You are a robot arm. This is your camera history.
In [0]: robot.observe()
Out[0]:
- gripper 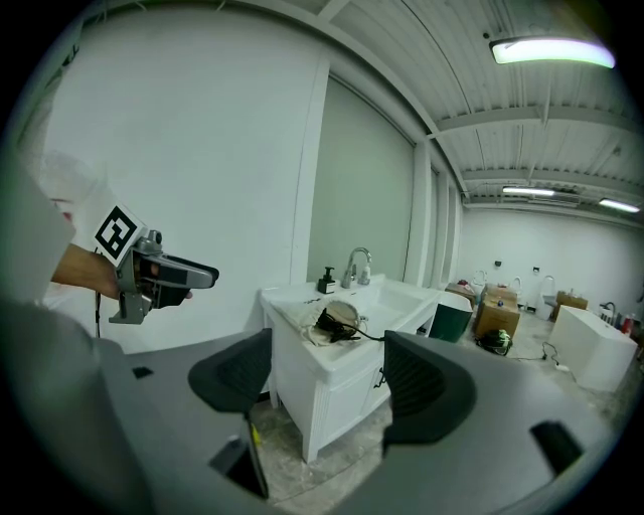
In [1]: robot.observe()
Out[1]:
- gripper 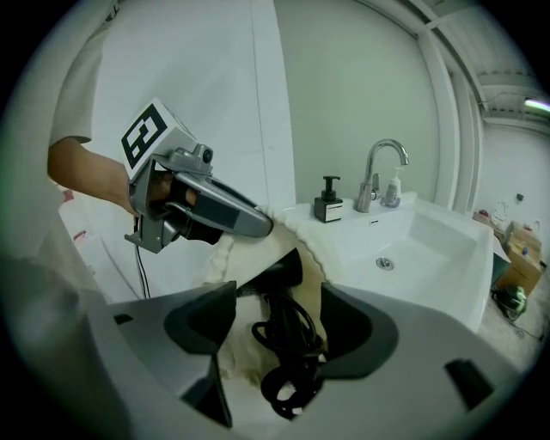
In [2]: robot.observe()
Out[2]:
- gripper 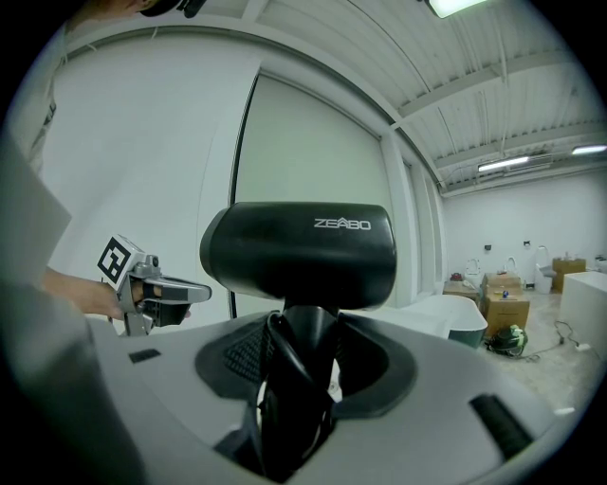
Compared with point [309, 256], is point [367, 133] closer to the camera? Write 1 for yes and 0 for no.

0

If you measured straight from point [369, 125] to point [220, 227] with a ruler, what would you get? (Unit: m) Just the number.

2.106

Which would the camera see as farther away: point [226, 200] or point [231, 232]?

point [226, 200]

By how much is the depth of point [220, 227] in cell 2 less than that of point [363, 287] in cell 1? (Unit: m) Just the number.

0.216

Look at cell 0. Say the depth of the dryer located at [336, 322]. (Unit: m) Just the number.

0.439

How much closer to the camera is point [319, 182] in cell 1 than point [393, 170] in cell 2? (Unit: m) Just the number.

0.878

